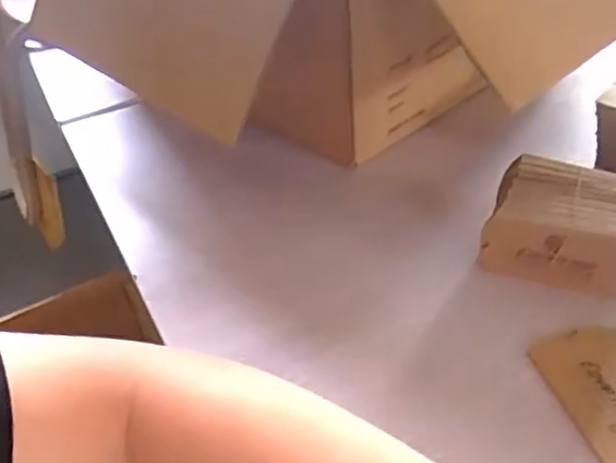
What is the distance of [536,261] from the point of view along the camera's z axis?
444mm

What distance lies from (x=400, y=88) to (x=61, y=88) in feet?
1.867

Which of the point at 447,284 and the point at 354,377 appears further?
the point at 447,284

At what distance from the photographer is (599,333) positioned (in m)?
0.412

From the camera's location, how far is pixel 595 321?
1.385 ft

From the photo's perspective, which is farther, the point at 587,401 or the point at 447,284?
the point at 447,284

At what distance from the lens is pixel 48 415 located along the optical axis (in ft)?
0.917

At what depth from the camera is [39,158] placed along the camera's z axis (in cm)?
96.3

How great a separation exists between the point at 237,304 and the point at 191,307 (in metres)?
0.033

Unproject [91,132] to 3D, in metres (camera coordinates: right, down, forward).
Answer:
(-0.233, -0.106, 0.686)

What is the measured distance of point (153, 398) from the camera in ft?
0.970

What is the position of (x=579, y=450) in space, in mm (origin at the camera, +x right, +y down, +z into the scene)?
(145, 117, 355)

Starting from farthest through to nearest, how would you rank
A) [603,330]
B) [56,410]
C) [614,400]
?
[603,330] > [614,400] > [56,410]

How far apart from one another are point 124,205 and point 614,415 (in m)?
0.403

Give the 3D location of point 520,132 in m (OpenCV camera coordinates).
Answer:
(0.201, -0.094, 0.627)

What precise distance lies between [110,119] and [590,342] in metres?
0.515

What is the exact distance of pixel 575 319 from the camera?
42.6 centimetres

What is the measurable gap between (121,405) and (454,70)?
460 millimetres

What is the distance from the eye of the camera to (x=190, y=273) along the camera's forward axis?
19.53 inches

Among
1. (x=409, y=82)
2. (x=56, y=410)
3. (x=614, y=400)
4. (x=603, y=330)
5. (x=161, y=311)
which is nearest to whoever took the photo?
(x=56, y=410)

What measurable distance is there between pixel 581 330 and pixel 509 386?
6.6 cm

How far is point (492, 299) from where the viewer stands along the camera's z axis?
446mm

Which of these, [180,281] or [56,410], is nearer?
[56,410]
